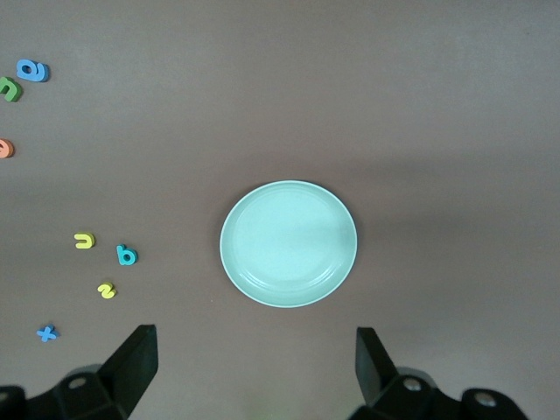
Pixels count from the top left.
If I'm looking through this camera, how far away is point column 270, row 385? Roughly is fine. -> 60cm
Of point column 100, row 248 and point column 143, row 367, which is a longer way from the camera? -> point column 100, row 248
How much more remote from the camera is point column 431, row 330 than point column 374, row 187? Roughly is fine. -> 8cm
Quick one: depth of point column 477, row 71? Roughly is fine. -> 45cm
